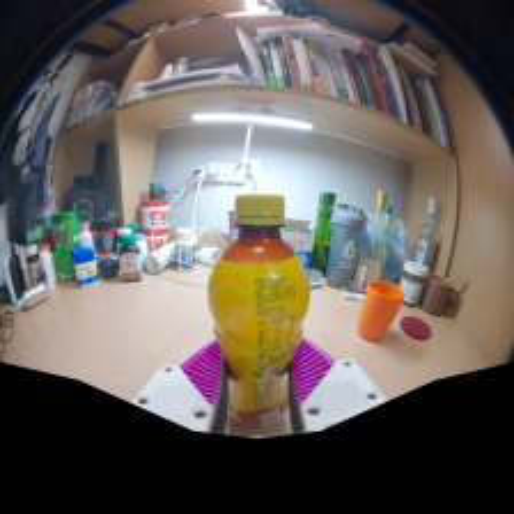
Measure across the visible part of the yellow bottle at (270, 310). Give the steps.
True span: about 4.6 cm
Opposite edges: (212, 310), (306, 310)
Span in the image = 306 - 212 = 94 px
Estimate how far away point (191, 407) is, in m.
0.060
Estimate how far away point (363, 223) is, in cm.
45.6
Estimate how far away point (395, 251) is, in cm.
52.5
